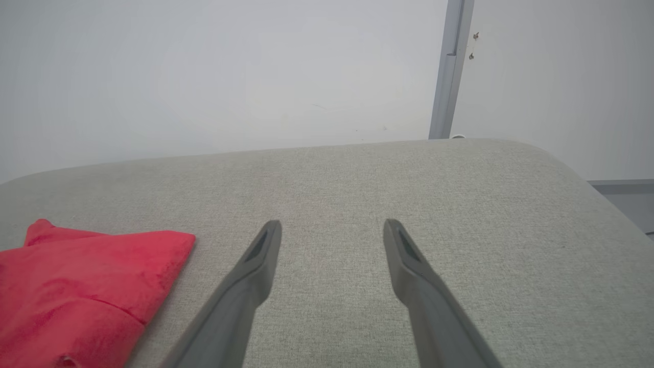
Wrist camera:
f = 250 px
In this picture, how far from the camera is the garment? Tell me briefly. About 17.7 centimeters from the camera.
